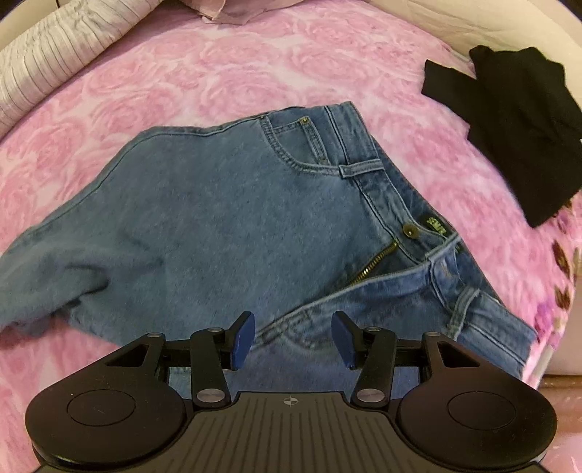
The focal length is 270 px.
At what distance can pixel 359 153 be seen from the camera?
0.819 ft

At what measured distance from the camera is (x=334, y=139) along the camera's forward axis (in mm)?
251

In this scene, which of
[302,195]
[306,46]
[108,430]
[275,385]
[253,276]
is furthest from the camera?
[306,46]

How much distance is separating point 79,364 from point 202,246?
6.23 inches

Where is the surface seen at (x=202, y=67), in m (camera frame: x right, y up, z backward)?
(-0.126, 0.263, -0.306)

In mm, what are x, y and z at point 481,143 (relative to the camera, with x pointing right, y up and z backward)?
(261, 149, -285)

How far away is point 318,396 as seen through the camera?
0.058 metres

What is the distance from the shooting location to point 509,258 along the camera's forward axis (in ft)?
0.769

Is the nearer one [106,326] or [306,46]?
[106,326]

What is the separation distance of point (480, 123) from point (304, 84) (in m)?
0.258

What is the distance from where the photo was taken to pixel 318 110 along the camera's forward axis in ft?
0.860

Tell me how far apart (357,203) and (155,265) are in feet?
0.575

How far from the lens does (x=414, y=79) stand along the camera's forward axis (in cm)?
33.9

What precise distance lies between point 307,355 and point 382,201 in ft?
0.485

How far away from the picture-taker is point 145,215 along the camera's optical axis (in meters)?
0.212

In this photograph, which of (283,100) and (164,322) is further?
(283,100)

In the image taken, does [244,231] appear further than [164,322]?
Yes

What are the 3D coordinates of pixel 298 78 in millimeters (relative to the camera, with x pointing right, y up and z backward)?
(9, 233, -310)

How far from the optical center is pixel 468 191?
263 millimetres

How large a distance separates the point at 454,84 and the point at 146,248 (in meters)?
0.484

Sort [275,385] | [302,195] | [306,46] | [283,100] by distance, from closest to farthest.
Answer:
1. [275,385]
2. [302,195]
3. [283,100]
4. [306,46]

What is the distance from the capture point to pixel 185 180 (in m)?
0.229

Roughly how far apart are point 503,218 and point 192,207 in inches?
13.51
